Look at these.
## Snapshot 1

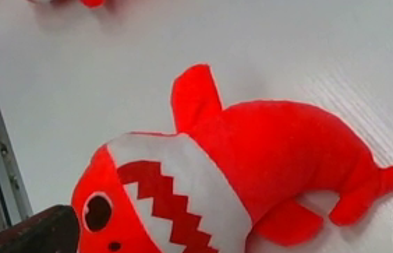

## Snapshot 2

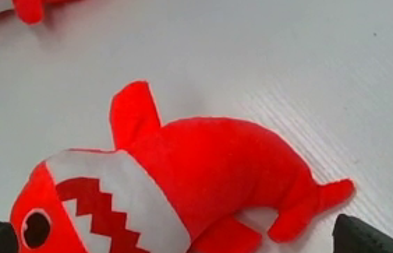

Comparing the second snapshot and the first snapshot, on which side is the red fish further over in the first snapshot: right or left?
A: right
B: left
A
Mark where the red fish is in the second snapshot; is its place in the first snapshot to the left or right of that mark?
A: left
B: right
B
